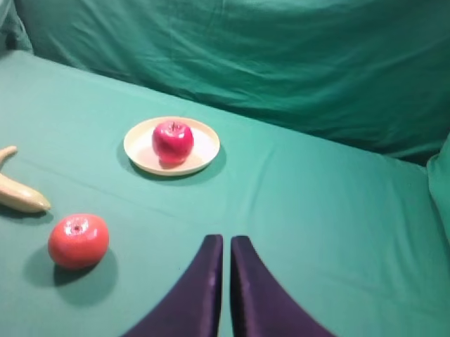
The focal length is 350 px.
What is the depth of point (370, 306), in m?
0.463
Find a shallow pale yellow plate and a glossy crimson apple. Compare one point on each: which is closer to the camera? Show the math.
Shallow pale yellow plate: at (138, 147), depth ≈ 68.7 cm
Glossy crimson apple: at (79, 240), depth ≈ 44.4 cm
Depths: 44.4 < 68.7
Closer to the camera: glossy crimson apple
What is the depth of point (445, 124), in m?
0.700
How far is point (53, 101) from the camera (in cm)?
80.5
